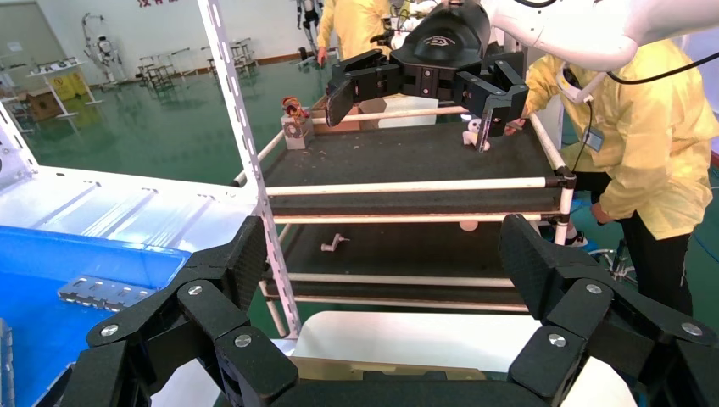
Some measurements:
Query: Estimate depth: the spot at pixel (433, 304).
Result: 136.4 cm
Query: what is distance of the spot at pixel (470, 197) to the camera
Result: 112.5 cm
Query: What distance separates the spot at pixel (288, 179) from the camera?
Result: 142.8 cm
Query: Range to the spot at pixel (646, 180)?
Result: 96.2 cm
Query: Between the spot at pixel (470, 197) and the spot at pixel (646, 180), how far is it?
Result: 44.9 cm
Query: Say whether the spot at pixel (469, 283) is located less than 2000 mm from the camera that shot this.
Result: yes
